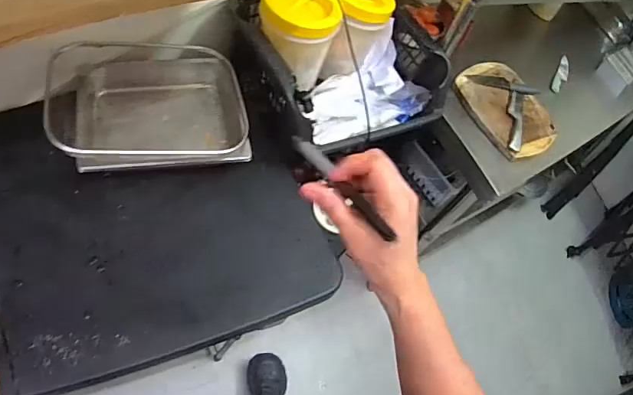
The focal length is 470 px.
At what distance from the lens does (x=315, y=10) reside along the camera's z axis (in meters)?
0.903

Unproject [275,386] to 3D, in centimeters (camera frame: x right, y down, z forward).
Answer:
(-10.0, 59.0, 139.8)

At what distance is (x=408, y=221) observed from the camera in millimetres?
383

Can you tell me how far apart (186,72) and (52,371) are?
654mm

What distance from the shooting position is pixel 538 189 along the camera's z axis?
83.88 inches

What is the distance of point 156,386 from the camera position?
1.314m

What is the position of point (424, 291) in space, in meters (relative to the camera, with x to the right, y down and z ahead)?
(0.100, 0.081, 0.408)

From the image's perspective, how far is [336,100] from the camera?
3.560ft

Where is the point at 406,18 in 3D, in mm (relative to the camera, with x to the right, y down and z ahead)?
(248, -432, 1108)

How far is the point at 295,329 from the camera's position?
145.7cm

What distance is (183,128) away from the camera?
92.9 cm

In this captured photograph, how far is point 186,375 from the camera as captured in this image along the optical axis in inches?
53.56

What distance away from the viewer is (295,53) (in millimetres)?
930
